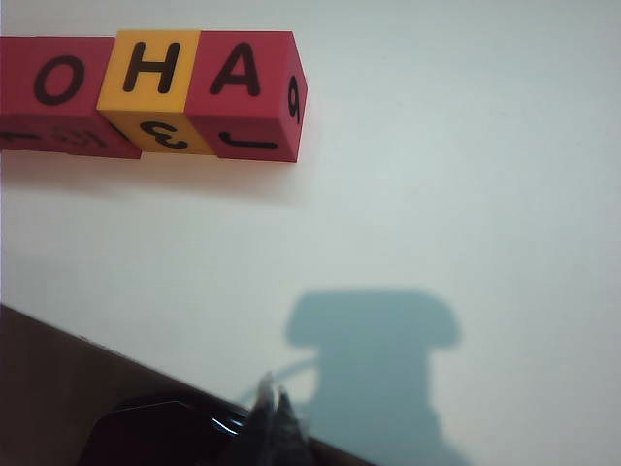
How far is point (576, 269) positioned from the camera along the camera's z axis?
0.747ft

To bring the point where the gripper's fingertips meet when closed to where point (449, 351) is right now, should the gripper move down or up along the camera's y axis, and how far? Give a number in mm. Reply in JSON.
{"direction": "down", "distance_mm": 24}

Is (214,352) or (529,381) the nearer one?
(529,381)

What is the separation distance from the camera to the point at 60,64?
0.813 feet

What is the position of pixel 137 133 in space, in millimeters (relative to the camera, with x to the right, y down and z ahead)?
(-105, -57, 259)

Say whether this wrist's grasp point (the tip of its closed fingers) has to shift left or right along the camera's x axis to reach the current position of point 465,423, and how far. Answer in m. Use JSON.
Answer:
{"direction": "right", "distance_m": 0.081}

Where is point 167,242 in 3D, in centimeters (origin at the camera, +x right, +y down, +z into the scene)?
(-8.8, 0.6, 26.3)

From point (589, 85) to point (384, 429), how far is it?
22.3 centimetres

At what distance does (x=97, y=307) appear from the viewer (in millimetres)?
256

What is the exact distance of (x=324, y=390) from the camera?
0.227m

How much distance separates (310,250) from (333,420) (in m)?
0.089

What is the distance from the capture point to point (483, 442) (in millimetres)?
210

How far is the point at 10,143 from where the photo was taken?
11.39 inches

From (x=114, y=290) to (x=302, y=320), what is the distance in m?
0.113

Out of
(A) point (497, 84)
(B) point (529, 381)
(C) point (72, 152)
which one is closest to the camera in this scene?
(B) point (529, 381)

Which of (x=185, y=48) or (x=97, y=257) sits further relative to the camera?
(x=97, y=257)

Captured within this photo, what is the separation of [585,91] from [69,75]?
292mm

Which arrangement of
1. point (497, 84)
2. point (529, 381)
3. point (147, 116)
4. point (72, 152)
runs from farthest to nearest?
point (72, 152) > point (497, 84) > point (147, 116) > point (529, 381)

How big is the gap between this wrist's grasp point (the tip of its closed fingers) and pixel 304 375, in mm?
140

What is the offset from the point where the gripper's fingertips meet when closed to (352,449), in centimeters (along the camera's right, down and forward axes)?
(2.7, 6.9, 12.2)

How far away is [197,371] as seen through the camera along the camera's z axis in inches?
9.38

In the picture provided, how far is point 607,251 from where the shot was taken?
228 millimetres

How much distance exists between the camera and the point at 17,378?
3.190ft

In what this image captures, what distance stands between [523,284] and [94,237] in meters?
0.247

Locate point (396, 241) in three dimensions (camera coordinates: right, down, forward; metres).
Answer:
(0.045, 0.005, 0.245)

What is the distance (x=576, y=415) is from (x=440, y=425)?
6.4 cm

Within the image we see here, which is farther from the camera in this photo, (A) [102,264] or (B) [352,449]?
(A) [102,264]
